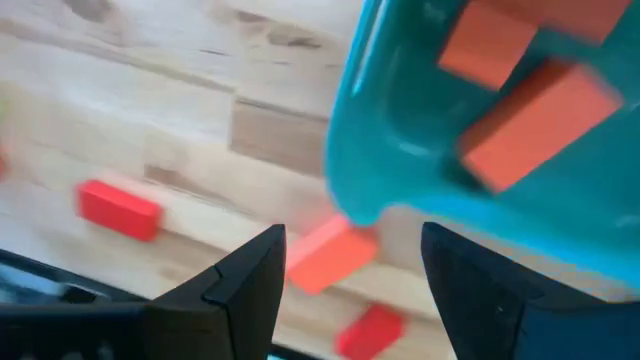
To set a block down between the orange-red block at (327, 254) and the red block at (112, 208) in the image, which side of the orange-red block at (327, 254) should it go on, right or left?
left
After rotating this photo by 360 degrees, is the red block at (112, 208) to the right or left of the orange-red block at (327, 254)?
left
